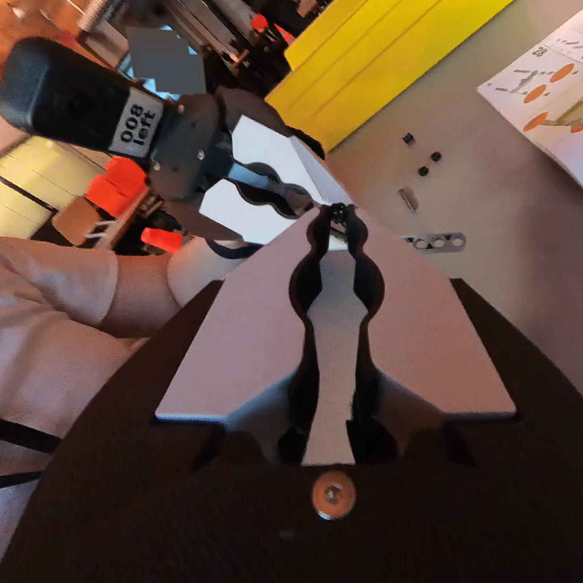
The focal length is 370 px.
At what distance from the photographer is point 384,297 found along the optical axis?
0.088 metres

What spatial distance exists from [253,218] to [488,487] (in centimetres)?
16.7

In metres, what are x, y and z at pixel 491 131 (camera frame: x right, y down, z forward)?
(0.145, -0.117, 0.235)

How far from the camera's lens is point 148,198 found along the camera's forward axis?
2754 mm

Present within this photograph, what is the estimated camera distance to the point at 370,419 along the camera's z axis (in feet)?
0.632

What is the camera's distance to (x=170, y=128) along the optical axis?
0.239m

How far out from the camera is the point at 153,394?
75 mm

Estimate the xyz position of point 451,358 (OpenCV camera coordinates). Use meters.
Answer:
(0.033, 0.013, 0.073)

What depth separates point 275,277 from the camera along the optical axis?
0.323 feet

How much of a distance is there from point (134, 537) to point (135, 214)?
9.179 feet

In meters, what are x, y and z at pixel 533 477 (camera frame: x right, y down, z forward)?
(0.037, 0.028, 0.056)

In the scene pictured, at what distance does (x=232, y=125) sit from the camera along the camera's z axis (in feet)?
0.692

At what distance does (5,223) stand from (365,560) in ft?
20.069

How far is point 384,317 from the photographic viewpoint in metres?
0.083

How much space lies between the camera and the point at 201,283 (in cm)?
42.1

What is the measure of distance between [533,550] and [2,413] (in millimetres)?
363

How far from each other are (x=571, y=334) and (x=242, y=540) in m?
0.148
